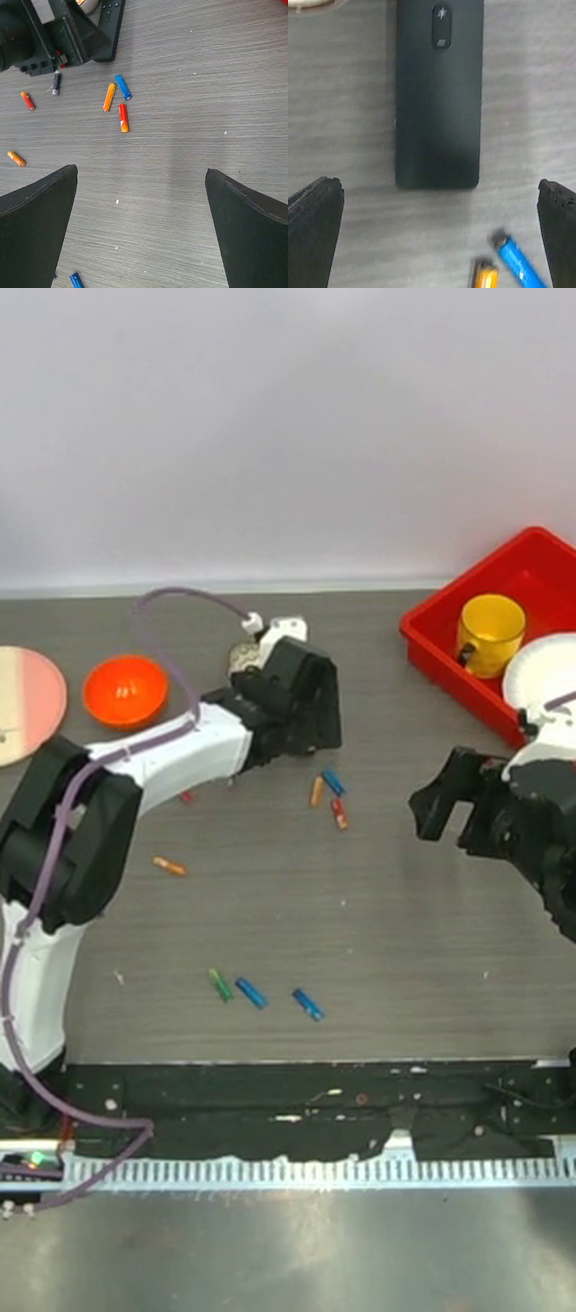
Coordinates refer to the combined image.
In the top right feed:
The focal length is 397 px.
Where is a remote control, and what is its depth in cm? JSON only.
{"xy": [440, 80], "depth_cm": 17.5}
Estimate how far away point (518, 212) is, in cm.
19.8
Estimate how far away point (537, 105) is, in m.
0.194
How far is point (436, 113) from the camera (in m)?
0.176
